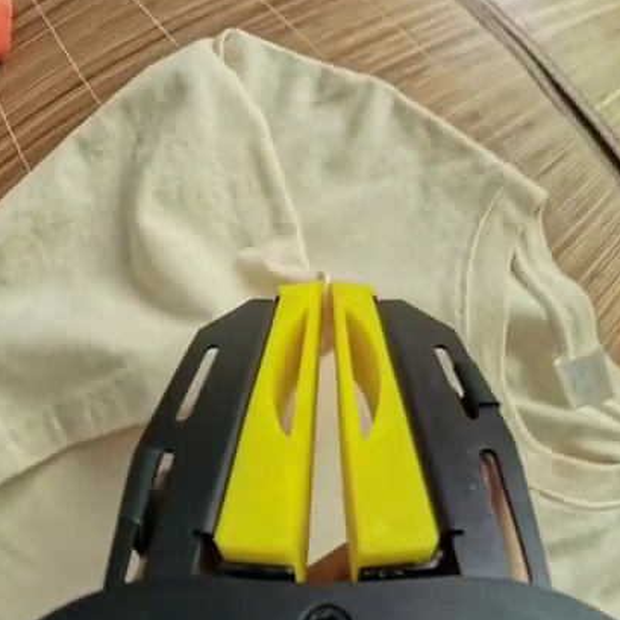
Operator: Work out how far the point at column 378, row 164 is from the camera's viewpoint. Use meters. Digits only.
Robot: 0.216
Operator: Tell me the distance from the camera to the point at column 43, row 422. Use meters. Digits only.
Robot: 0.176
Operator: checking depth order, the point at column 320, row 90 or the point at column 15, row 508 nearer the camera?
Robot: point at column 15, row 508
Operator: Can you tell how far the point at column 507, row 272 is from the camera (meters)? Digits only.
Robot: 0.206
Operator: Could you estimate how far the point at column 540, row 388 is from the camera (meters)? Digits only.
Robot: 0.205
Operator: Say how far the point at column 507, row 272 is from the point at column 320, row 90. Use meters. Digits only.
Robot: 0.145
Operator: Checking: how far is the point at column 258, row 120 from my camera right now (meters)? Digits only.
Robot: 0.210
